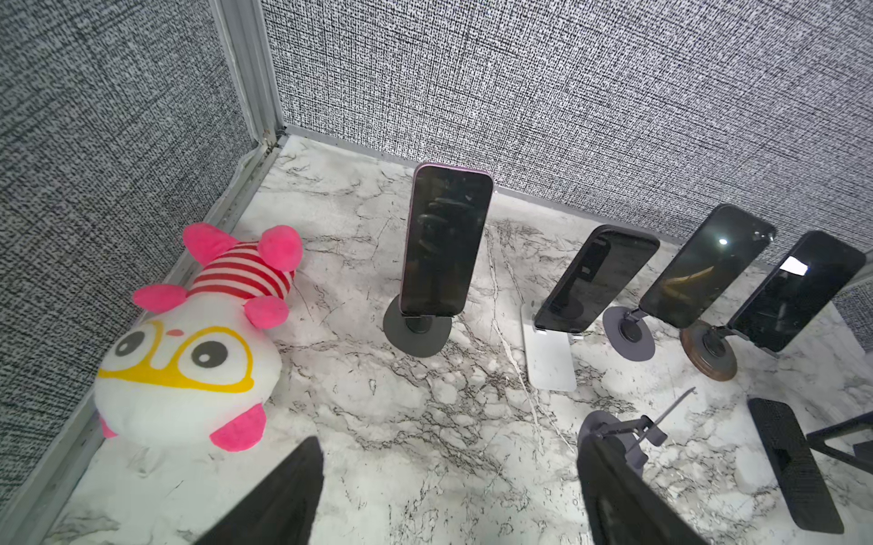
- How far left or right should I steer the arm to line up with the dark phone seen at column 732, row 235? Tell me briefly.
- Around 12.9 inches right.
- How far forward along the approach axis does the dark phone seen at column 732, row 235 sit relative to the gripper's fingertips? Tell me briefly.
- Roughly 10.6 inches.
- How far are the tips of the gripper jaws from the plush toy seen at column 189, row 371? Tell me briefly.
- The gap is 9.2 inches.
- What's the remaining forward stroke to the phone stand seen at column 416, row 334? Tell me briefly.
- 9.6 inches along the approach axis.
